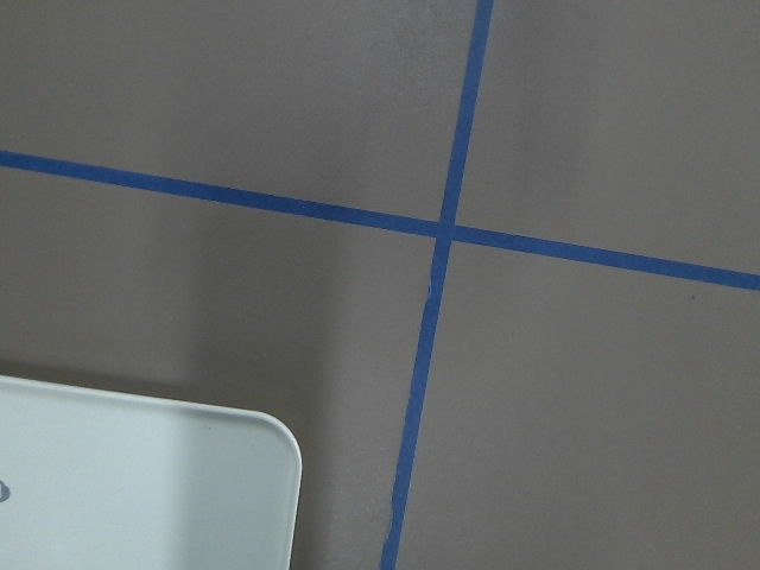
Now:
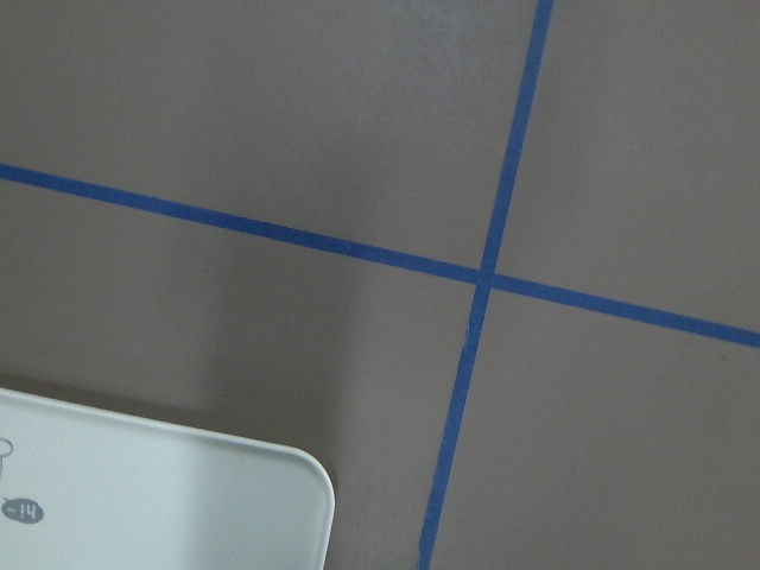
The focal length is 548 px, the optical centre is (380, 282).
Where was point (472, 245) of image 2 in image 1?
[429, 197]
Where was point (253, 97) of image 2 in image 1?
[198, 58]
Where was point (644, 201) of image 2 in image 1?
[604, 142]
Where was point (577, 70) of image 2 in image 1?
[529, 10]
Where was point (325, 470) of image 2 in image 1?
[292, 433]
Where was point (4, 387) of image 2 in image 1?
out of view
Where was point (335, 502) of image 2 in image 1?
[303, 466]
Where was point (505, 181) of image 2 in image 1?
[460, 129]
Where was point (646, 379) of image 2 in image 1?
[614, 324]
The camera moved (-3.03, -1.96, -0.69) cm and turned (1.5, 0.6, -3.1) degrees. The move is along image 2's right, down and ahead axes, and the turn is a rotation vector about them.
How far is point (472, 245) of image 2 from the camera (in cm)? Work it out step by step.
In image 1: (429, 197)
Lens distortion: small
Without the rotation = (429, 197) rotated by (-1.5, -0.6, 3.1) degrees = (427, 214)
Parallax in x = 427 - 472 = -45 px
Pixels from centre = 427 - 380 = 47 px
Depth = (focal length * move right - pixels from centre * move ahead) / parallax = (548 * (-3.03) - 47 * (-0.69)) / (-45) = (-1660.44 - (-32.43)) / (-45) = -1628.01 / (-45) = 36.2 cm
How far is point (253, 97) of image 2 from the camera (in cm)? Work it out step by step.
In image 1: (198, 58)
Lens distortion: small
Without the rotation = (198, 58) rotated by (-1.5, -0.6, 3.1) degrees = (205, 64)
Parallax in x = 205 - 253 = -48 px
Pixels from centre = 205 - 380 = -175 px
Depth = (focal length * move right - pixels from centre * move ahead) / parallax = (548 * (-3.03) - (-175) * (-0.69)) / (-48) = (-1660.44 - 120.75) / (-48) = -1781.19 / (-48) = 37.1 cm
